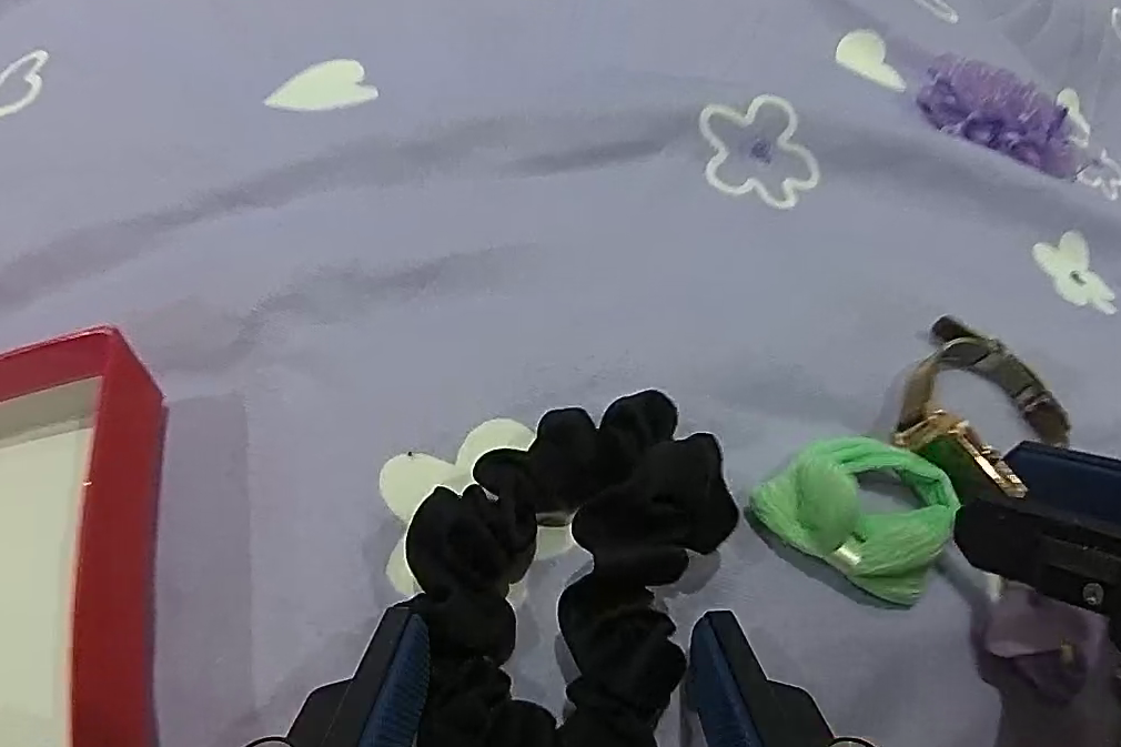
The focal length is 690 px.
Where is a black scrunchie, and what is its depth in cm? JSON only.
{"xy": [648, 497], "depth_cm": 12.2}
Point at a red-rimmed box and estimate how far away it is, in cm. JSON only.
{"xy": [20, 502], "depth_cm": 13.6}
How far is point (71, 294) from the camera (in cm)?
15.9
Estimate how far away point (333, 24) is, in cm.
20.6
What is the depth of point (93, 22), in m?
0.190
